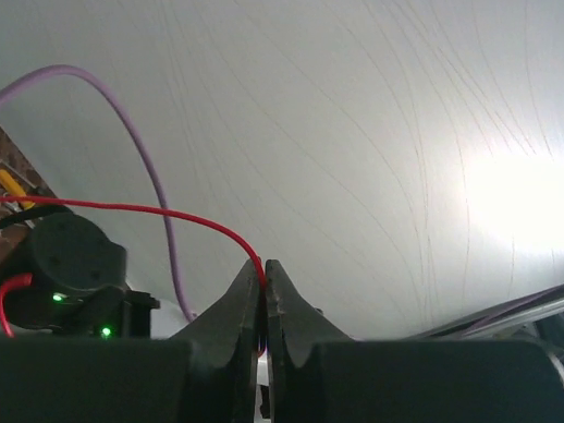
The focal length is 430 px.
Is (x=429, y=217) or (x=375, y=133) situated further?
(x=429, y=217)

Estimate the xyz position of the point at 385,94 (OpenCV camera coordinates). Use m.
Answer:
(0.176, -0.198, 0.727)

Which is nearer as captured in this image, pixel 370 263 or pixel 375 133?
pixel 375 133

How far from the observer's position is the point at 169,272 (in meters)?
0.89

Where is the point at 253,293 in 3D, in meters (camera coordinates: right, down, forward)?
(-0.007, 0.020, 0.105)

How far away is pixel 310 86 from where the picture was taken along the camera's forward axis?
720mm

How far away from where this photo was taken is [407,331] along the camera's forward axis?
951 millimetres

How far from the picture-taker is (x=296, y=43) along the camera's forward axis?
0.69 meters

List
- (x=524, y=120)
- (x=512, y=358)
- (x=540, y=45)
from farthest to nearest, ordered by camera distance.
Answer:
(x=524, y=120) → (x=540, y=45) → (x=512, y=358)

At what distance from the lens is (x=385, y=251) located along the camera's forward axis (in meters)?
0.86

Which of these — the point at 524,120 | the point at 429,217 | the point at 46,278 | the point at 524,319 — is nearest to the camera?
the point at 46,278

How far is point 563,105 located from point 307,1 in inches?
18.45

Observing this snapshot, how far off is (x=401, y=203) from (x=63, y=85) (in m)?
0.64

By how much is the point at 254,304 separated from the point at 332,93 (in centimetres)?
67.0

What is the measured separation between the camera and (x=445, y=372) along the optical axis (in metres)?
0.03

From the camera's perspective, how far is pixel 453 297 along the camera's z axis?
908mm

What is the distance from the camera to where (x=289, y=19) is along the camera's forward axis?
673 mm

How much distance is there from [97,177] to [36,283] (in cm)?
59.4

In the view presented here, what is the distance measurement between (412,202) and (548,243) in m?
0.29

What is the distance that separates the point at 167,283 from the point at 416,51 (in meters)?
0.66

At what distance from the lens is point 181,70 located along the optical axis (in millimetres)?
706

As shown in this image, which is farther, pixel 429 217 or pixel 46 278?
pixel 429 217

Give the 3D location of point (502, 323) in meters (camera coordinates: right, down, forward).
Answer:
(0.455, 0.230, 0.894)
